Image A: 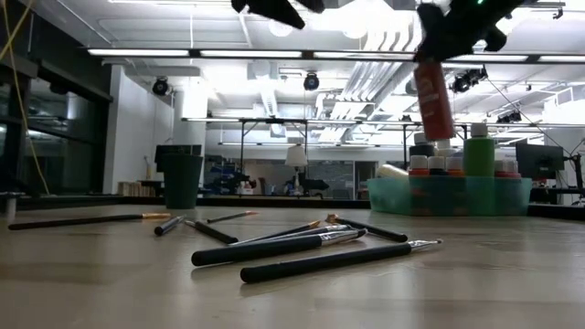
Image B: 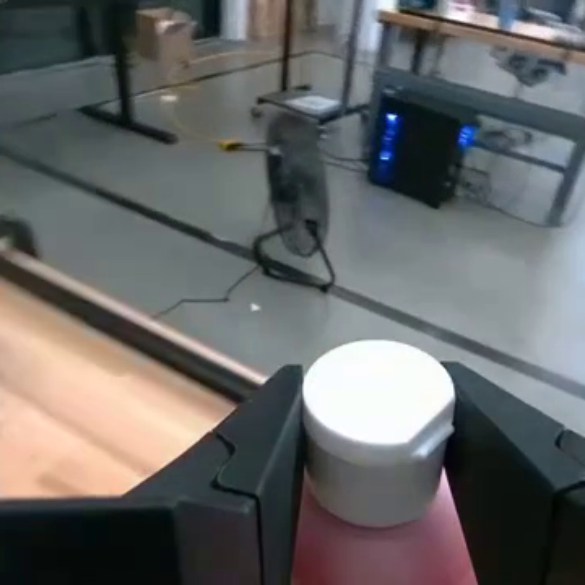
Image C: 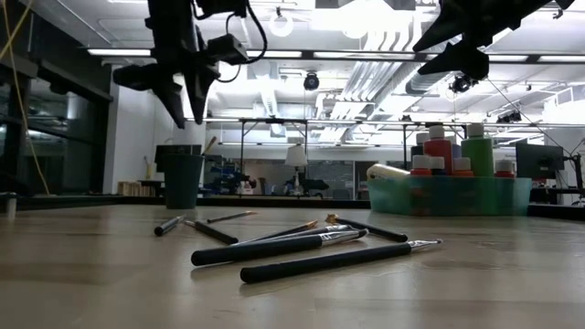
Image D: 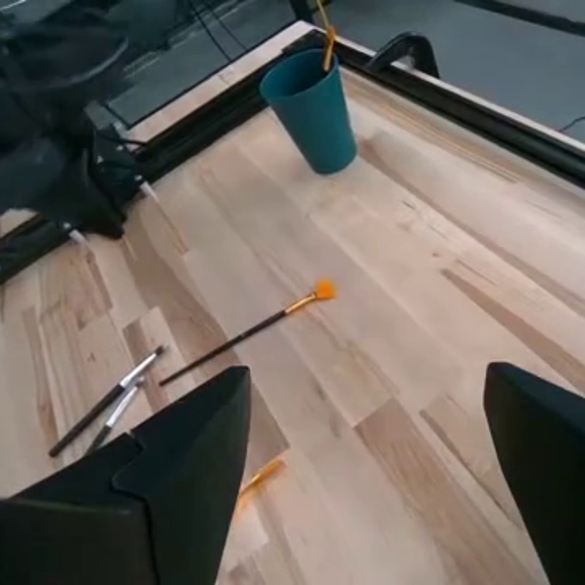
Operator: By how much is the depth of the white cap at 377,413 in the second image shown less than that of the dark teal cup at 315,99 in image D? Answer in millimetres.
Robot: 413 millimetres
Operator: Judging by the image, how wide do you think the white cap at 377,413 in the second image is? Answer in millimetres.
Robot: around 24 millimetres
